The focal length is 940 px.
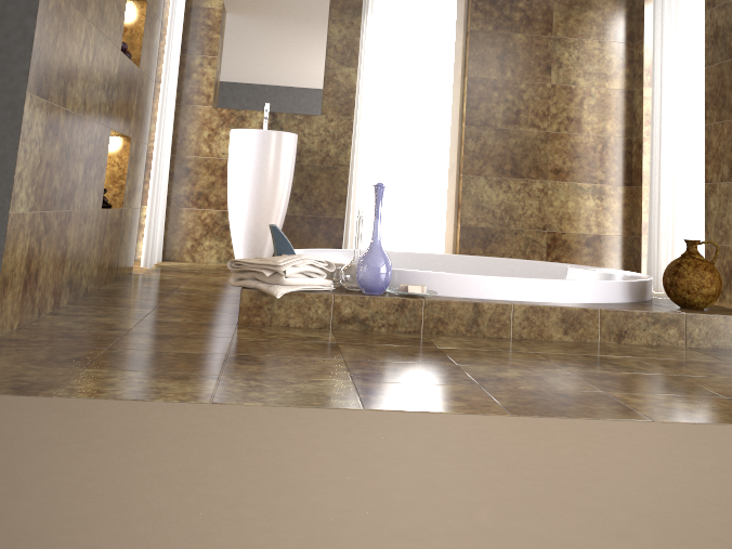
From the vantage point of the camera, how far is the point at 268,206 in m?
6.28

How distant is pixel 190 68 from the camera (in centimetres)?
656

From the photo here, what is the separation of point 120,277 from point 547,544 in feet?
12.9

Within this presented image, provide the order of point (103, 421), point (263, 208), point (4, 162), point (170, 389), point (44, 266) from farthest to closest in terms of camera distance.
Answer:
point (263, 208) → point (44, 266) → point (4, 162) → point (170, 389) → point (103, 421)

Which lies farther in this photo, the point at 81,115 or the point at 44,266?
the point at 81,115

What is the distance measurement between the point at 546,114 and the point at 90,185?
3862mm

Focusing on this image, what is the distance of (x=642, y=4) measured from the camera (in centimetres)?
665

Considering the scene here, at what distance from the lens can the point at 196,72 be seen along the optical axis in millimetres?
6563

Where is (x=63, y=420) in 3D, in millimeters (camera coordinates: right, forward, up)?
(-581, 1959, -267)

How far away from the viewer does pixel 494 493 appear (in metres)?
1.65

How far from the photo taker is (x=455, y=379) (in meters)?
2.67

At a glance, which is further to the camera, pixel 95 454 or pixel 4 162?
pixel 4 162

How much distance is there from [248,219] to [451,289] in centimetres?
280

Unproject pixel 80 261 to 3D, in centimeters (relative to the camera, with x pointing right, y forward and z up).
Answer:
(-116, 396, 6)

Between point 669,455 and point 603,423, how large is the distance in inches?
10.4

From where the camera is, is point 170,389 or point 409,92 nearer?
point 170,389

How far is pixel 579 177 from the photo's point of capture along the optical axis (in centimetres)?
686

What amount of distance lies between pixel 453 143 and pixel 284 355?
13.9 ft

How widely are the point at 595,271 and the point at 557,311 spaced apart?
4.44 ft

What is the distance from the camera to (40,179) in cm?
312

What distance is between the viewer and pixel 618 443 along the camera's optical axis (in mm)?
2053

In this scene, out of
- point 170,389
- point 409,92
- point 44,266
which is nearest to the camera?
point 170,389

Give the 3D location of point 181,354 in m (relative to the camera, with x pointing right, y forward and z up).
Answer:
(-0.52, 2.80, -0.21)
